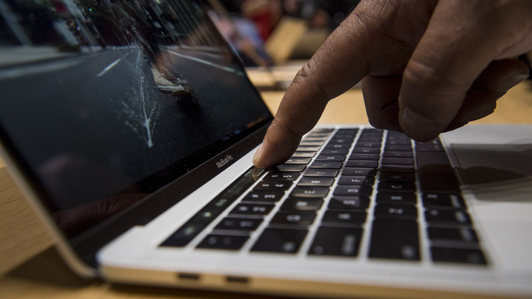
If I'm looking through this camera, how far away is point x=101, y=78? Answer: 216 mm.
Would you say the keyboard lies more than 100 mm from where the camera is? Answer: Yep.
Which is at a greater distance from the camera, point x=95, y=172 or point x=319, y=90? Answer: Point x=319, y=90.
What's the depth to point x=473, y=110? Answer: 261 mm.
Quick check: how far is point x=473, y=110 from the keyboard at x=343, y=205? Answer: 110 mm.
